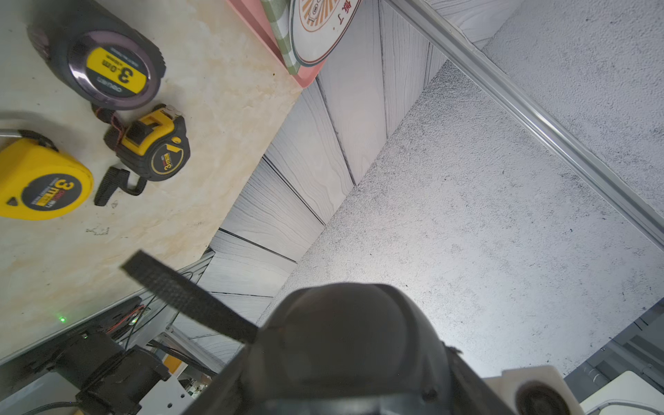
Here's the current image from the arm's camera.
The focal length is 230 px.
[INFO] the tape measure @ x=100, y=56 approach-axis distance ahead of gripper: 0.118 m
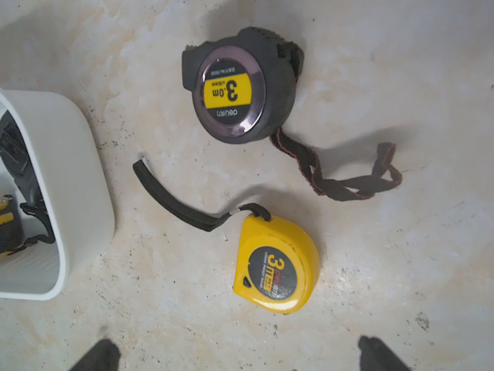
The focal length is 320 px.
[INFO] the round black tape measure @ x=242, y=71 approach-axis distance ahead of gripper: 0.112 m
